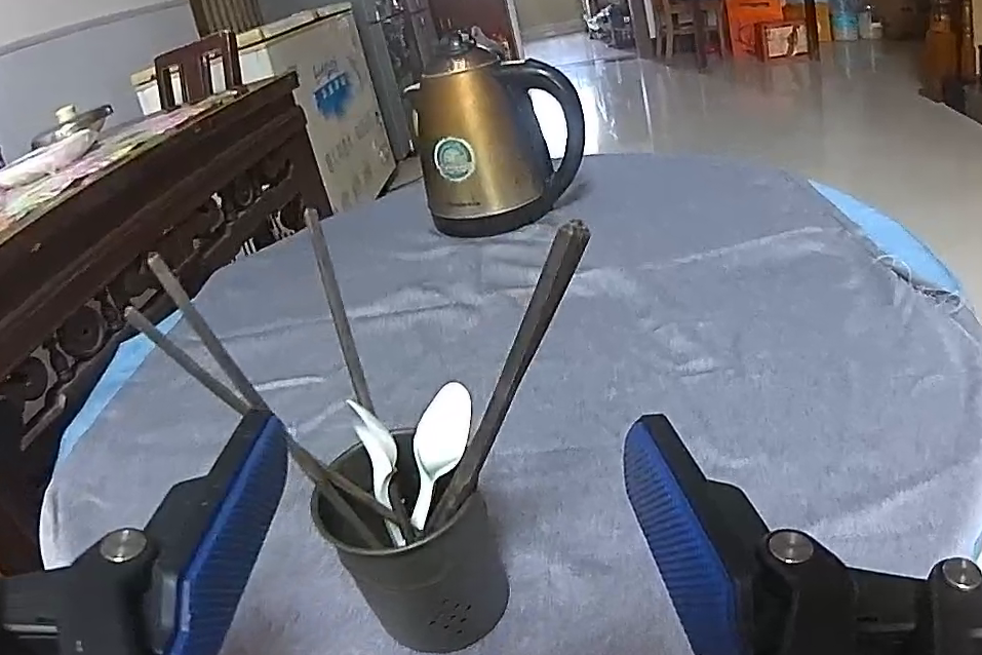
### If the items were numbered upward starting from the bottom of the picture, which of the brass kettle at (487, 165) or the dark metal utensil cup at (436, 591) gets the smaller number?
the dark metal utensil cup

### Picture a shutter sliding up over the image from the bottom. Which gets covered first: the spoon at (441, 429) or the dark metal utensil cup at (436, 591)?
the dark metal utensil cup

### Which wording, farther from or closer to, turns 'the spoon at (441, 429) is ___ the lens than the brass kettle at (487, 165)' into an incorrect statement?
farther from

